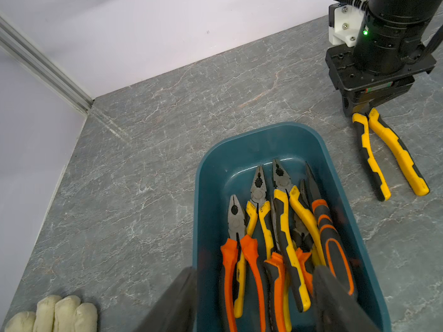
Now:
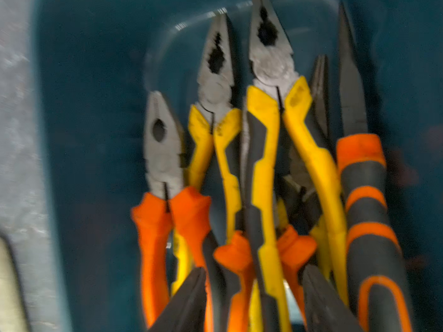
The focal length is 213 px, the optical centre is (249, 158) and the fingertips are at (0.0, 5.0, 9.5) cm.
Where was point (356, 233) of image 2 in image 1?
[321, 229]
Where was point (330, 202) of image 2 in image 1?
[313, 228]
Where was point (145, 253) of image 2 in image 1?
[226, 269]
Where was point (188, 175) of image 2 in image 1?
[247, 230]
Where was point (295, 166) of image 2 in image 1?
[297, 224]
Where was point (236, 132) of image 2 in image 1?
[268, 210]
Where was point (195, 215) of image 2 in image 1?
[252, 246]
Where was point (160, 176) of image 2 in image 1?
[235, 229]
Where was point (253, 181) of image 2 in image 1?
[280, 222]
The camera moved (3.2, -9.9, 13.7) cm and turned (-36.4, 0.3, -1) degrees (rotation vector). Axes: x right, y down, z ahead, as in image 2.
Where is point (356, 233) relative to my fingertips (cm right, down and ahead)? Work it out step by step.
Same point in image 1: (321, 229)
Lens distortion: small
With the camera's turn undone = (321, 229) rotated by (36.4, -0.3, 1) degrees = (319, 90)
Parallax in y = 90 - 233 = -143 px
Pixels from centre = 90 - 158 = -68 px
Depth = (focal length * move down - pixels from centre * move ahead) / parallax = (213 * (-9.9) - (-68) * 13.7) / (-143) = (-2108.7 - (-931.6)) / (-143) = -1177.1 / (-143) = 8.2 cm
Right of the camera: about 4.1 cm
Down from the camera: about 2.7 cm
From the fingertips = (right, down, depth) - fingertips = (4.1, 2.7, 8.2) - (0.0, 5.0, 9.5) = (4.1, -2.3, -1.3) cm
If I closed now, would that point be between the fingertips? no
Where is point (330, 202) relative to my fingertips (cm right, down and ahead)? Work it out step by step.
Same point in image 1: (313, 228)
Lens distortion: small
With the camera's turn undone = (313, 228) rotated by (36.4, -0.3, 1) degrees = (312, 89)
Parallax in y = 89 - 202 = -113 px
Pixels from centre = 89 - 158 = -69 px
Depth = (focal length * move down - pixels from centre * move ahead) / parallax = (213 * (-9.9) - (-69) * 13.7) / (-113) = (-2108.7 - (-945.3)) / (-113) = -1163.4 / (-113) = 10.3 cm
Right of the camera = (x - centre x) * depth / focal length = (330 - 249) * 10.3 / 213 = 3.9 cm
Down from the camera = (y - centre y) * depth / focal length = (202 - 158) * 10.3 / 213 = 2.1 cm
From the fingertips = (right, down, depth) - fingertips = (3.9, 2.1, 10.3) - (0.0, 5.0, 9.5) = (3.9, -2.9, 0.8) cm
If I closed now, would that point be between the fingertips? no
